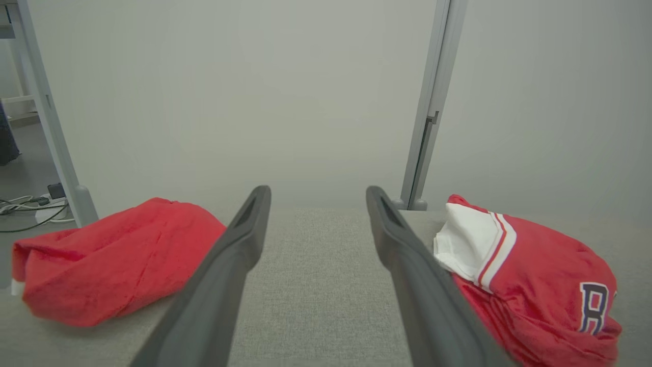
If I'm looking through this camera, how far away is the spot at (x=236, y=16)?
The depth of the spot at (x=236, y=16) is 21.7 inches.
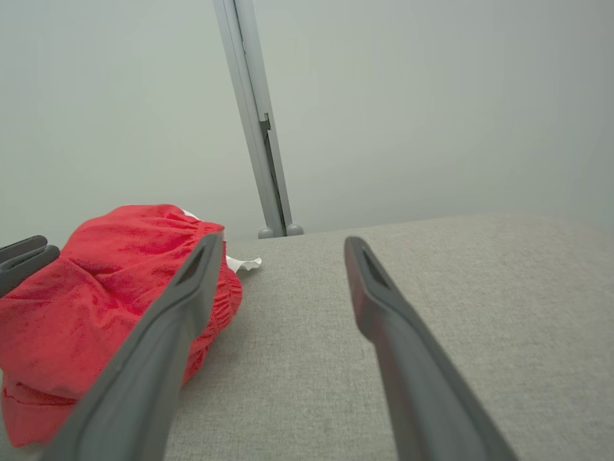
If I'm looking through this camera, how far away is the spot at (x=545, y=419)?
The depth of the spot at (x=545, y=419) is 7.2 inches.
